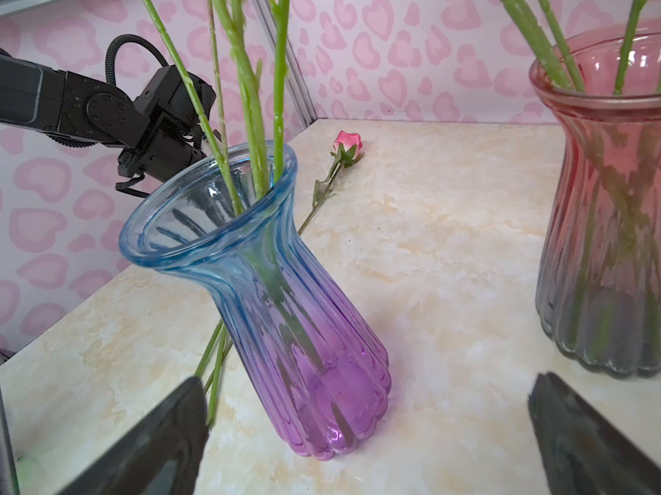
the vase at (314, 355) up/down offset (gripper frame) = 0.100 m down
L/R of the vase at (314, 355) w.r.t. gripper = left
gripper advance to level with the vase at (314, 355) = 0.097 m
